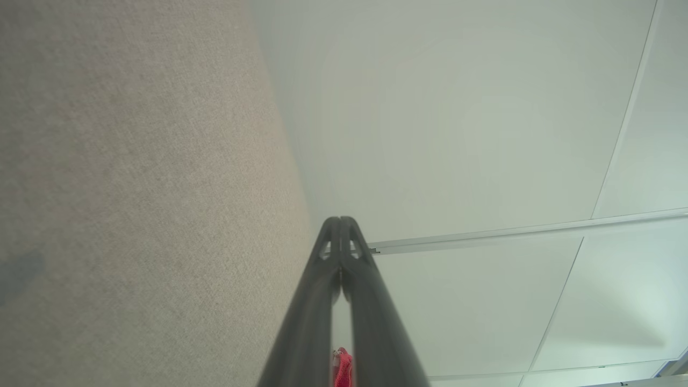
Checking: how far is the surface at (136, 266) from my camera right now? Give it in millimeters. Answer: 150mm
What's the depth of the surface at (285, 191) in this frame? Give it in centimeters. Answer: 37.7cm
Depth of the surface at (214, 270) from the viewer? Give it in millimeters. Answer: 212mm
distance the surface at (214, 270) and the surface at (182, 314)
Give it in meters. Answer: 0.039m
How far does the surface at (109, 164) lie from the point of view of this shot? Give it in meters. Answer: 0.138m
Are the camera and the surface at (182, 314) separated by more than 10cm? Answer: yes
